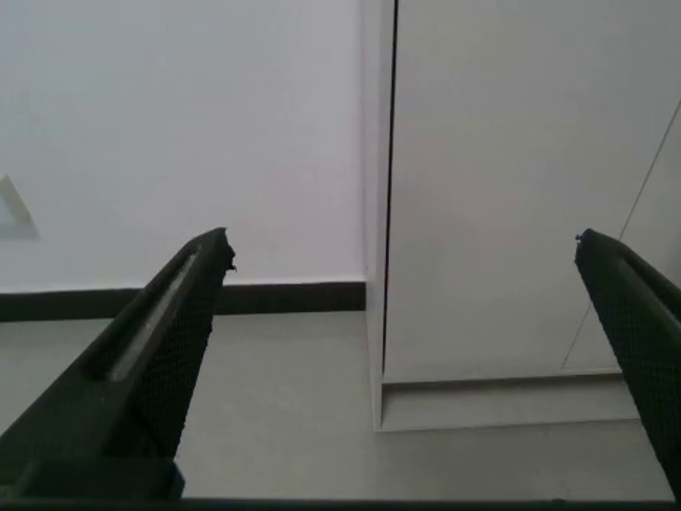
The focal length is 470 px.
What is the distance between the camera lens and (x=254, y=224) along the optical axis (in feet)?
2.227

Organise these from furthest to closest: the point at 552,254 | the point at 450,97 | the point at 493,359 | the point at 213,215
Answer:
the point at 213,215 > the point at 493,359 > the point at 552,254 > the point at 450,97

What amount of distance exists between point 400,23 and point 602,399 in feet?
1.968

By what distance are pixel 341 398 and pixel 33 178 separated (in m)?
0.509

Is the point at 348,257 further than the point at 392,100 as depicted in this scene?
Yes

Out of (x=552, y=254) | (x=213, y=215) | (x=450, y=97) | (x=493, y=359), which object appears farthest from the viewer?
(x=213, y=215)

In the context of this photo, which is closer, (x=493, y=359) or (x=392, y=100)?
(x=392, y=100)

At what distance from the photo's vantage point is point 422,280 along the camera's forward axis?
0.438 metres

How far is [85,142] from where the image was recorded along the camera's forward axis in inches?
23.64

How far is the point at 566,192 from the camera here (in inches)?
15.02

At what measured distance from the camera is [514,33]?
30.3cm

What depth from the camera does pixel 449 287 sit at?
0.448 meters

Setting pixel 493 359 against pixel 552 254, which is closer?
pixel 552 254

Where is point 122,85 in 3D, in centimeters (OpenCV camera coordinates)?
(-25.6, -20.0, 56.0)

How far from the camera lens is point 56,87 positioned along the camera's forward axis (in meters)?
0.559

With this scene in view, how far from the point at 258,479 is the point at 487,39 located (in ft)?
1.817

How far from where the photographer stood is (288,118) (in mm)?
584

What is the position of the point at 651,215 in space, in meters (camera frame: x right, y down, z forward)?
(0.278, -0.036, 0.395)

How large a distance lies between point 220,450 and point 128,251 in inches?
12.54

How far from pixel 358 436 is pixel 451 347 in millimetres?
212

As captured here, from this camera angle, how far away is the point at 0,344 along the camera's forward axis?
74.4 centimetres

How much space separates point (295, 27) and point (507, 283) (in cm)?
36.2

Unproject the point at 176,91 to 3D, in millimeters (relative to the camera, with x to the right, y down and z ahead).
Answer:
(-195, -195, 564)
